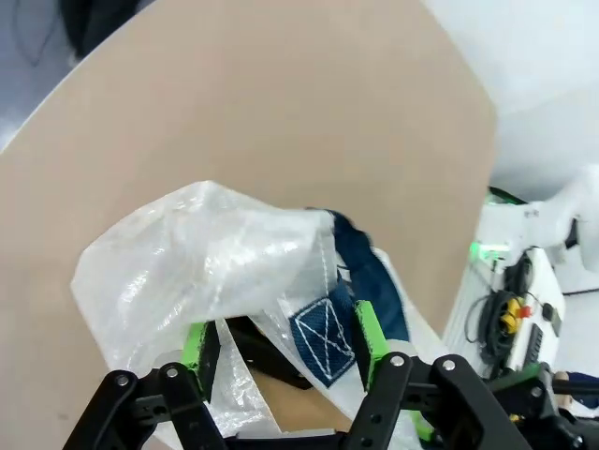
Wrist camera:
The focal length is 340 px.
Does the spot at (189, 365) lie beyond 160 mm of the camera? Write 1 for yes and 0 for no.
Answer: 0
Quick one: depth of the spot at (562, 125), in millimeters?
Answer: Relative to the camera, the spot at (562, 125) sits at a depth of 1115 mm.
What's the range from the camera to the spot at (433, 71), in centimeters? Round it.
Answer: The spot at (433, 71) lies at roughly 54 cm from the camera.
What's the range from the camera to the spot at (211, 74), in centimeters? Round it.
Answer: The spot at (211, 74) appears at a camera distance of 32 cm.
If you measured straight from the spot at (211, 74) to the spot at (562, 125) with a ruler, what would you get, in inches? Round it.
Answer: The Euclidean distance from the spot at (211, 74) to the spot at (562, 125) measures 59 in.
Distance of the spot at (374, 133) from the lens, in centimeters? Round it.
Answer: The camera is separated from the spot at (374, 133) by 44 cm.
